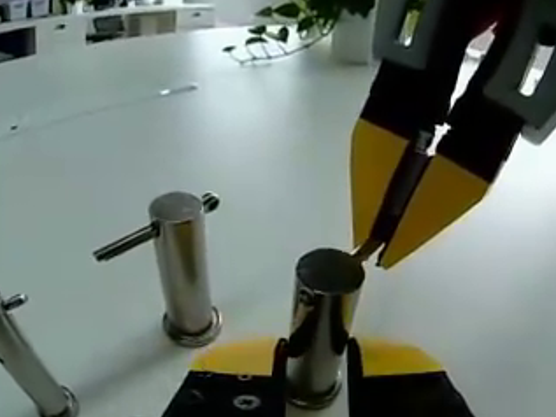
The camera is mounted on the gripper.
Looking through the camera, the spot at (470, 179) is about 102 millimeters away.
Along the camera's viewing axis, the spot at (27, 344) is 92 millimeters out.
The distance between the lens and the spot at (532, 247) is 220 millimeters.
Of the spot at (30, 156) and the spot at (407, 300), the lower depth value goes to the spot at (407, 300).
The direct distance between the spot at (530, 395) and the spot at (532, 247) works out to 131 millimeters.
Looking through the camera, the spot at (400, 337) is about 161 millimeters away.
